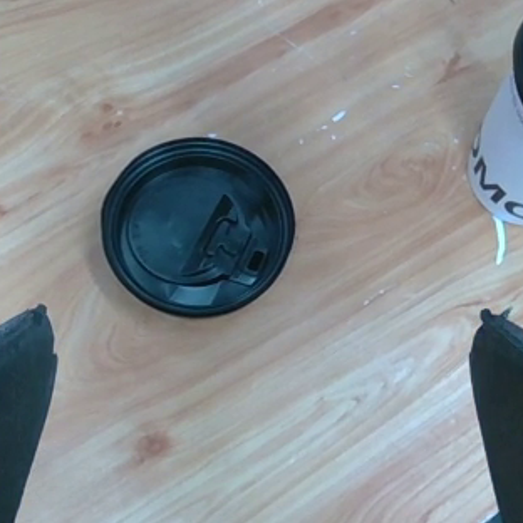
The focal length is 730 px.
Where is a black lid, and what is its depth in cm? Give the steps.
Position in the image: (200, 217)
Endpoints: (101, 227), (294, 227)
Size in the image = 294 - 101 = 193 px
Actual size: about 9.2 cm
Distance = focal length * actual size / size in the image = 730 * 9.2 / 193 = 34.8 cm
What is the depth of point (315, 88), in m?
0.40
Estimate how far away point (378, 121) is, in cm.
39.9
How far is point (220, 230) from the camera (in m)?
0.36
